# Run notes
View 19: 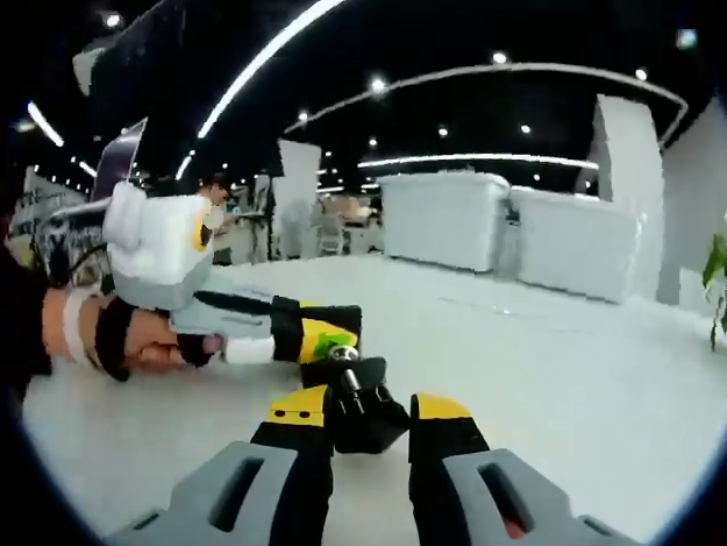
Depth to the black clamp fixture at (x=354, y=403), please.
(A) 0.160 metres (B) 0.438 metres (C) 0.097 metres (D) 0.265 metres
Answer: C
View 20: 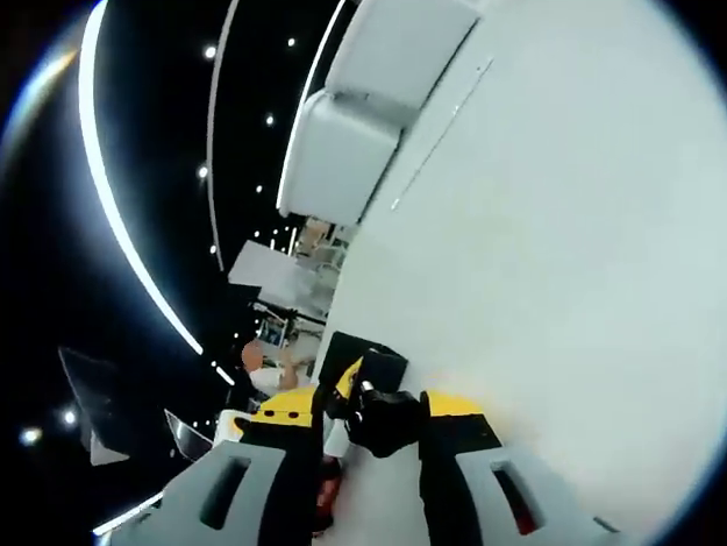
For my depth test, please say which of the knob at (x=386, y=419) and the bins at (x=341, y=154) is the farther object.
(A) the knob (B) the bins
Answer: B
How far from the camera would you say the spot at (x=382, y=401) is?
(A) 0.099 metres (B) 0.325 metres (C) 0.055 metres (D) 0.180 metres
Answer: A
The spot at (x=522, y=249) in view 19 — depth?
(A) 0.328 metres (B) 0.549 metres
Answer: B
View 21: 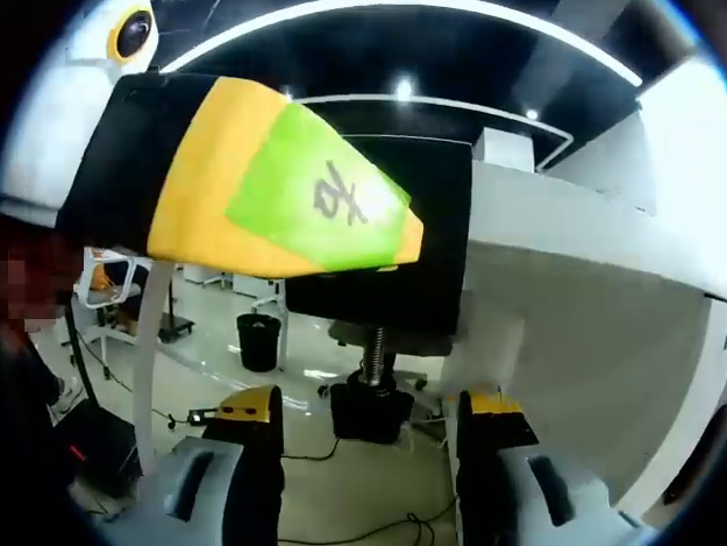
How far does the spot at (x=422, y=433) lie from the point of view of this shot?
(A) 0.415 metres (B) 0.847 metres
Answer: B
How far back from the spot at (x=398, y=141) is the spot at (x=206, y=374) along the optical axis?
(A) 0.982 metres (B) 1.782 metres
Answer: A
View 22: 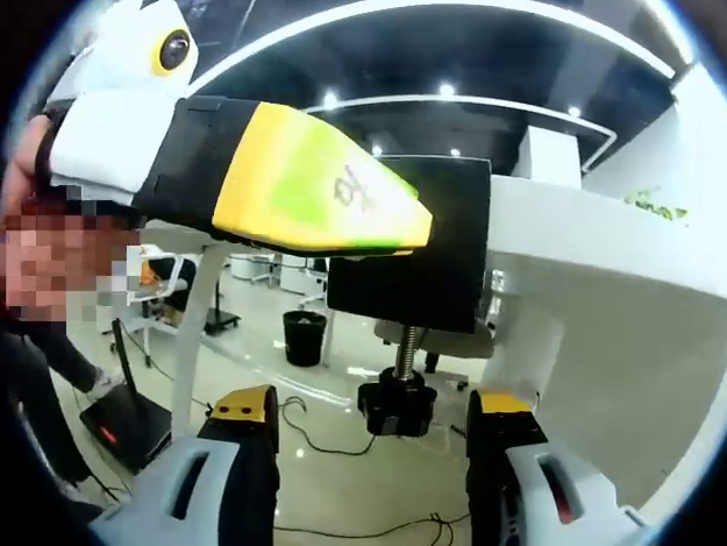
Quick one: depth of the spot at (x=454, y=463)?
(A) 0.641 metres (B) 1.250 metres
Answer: A
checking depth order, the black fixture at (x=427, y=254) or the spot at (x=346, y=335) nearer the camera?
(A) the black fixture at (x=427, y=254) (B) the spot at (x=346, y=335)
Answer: A
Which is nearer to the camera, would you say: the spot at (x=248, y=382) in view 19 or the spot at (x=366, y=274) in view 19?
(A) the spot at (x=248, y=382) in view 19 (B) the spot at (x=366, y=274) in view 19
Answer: A
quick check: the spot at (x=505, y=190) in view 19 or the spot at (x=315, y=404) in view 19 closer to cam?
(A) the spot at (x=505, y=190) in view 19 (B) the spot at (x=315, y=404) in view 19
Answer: B
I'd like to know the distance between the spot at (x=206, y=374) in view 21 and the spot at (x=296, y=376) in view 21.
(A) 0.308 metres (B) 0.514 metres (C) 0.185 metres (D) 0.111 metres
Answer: B
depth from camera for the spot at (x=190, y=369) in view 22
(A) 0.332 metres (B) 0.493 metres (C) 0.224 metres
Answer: B
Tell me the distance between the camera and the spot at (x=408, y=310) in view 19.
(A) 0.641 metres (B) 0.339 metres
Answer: B
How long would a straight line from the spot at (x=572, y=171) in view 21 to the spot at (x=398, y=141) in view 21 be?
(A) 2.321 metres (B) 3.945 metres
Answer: B
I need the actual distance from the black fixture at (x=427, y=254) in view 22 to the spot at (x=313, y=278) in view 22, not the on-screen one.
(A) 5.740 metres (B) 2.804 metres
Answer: B
